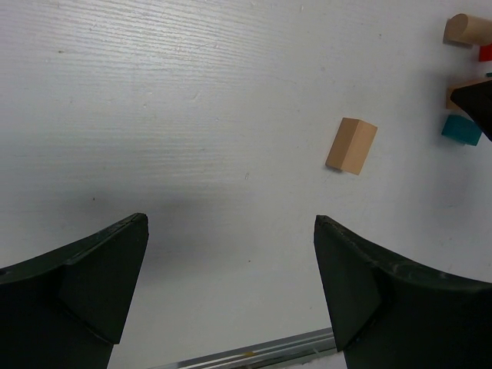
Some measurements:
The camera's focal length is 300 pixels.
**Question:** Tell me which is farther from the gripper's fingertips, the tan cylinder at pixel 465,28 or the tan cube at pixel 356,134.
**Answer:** the tan cylinder

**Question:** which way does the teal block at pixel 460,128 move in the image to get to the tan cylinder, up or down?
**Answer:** up

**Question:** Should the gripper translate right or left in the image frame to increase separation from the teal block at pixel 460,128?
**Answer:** left

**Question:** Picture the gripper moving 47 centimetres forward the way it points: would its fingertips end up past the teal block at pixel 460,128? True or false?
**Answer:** true

